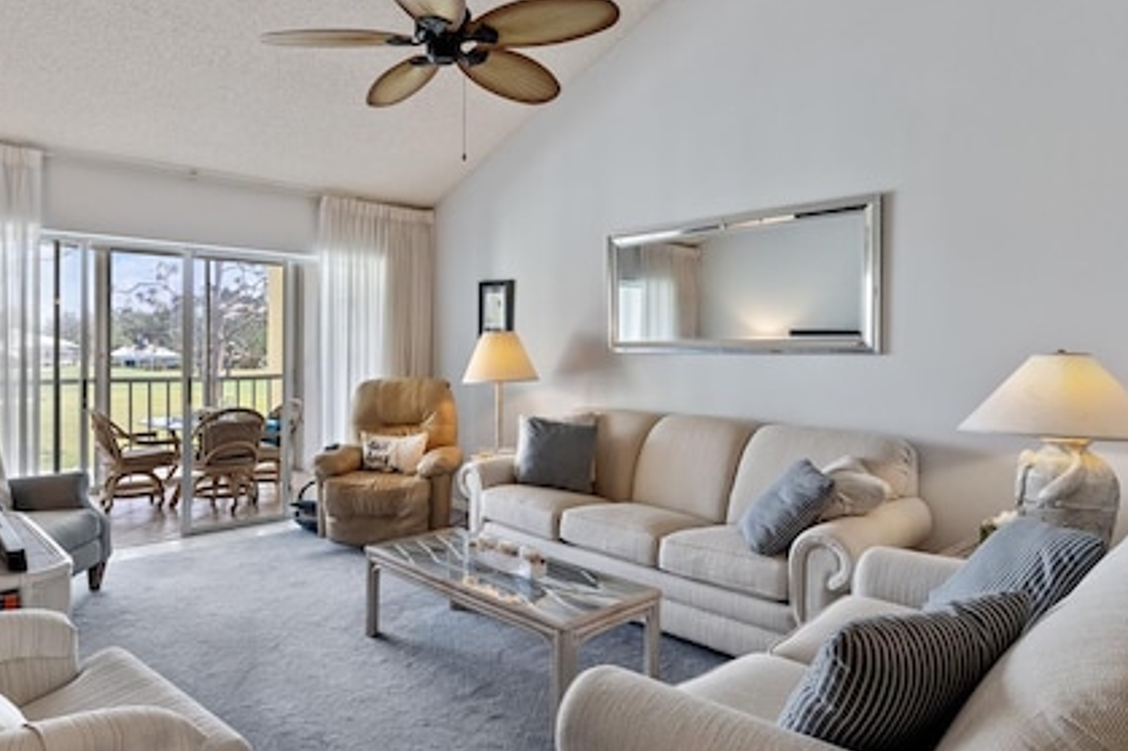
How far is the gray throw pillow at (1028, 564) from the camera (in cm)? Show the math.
Edges: (927, 604), (1106, 542)
True size: about 42.5 cm
Size in the image = sqrt((1106 - 927)^2 + (604 - 542)^2) = 189 px
Focal length: about 770 px
Depth = focal length * true size / size in the image = 770 * 42.5 / 189 = 173.1 cm
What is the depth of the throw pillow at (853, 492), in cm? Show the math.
Edges: (831, 492), (893, 492)
True size: about 23.8 cm
Size in the image = 893 - 831 = 62 px
Depth = focal length * true size / size in the image = 770 * 23.8 / 62 = 295.6 cm
